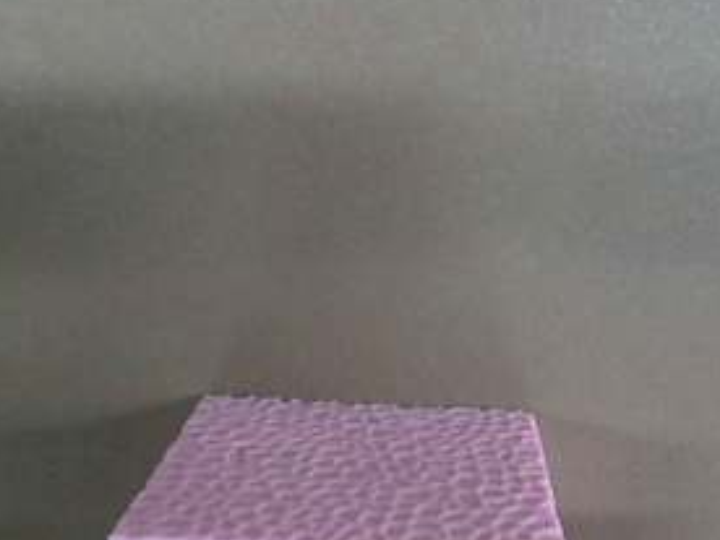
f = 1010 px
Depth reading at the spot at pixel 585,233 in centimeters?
17.8 cm.

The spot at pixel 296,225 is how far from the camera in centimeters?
18.2 cm.

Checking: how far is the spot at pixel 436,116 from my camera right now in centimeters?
17.7 cm.

